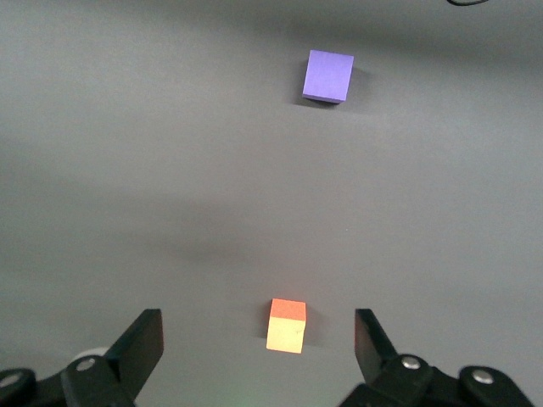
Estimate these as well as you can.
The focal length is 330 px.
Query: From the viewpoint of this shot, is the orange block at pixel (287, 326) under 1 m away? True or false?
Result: True.
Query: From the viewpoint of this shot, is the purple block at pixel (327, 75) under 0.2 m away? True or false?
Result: False.
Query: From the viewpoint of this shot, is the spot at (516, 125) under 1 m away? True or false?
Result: True.
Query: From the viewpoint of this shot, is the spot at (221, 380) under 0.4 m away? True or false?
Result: False.
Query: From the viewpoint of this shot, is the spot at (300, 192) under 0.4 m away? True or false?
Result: False.
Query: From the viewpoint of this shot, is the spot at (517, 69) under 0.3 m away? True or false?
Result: False.
